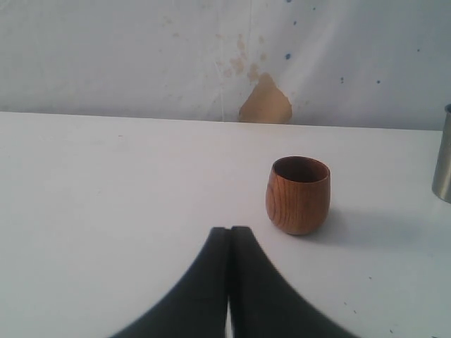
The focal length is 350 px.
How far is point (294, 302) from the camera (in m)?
0.073
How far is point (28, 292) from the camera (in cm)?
33.5
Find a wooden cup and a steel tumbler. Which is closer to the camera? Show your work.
Wooden cup: at (298, 194), depth ≈ 38.1 cm
Steel tumbler: at (443, 165), depth ≈ 47.8 cm
Compare the depths: 38.1 < 47.8
Closer: wooden cup
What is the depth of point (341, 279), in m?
0.354
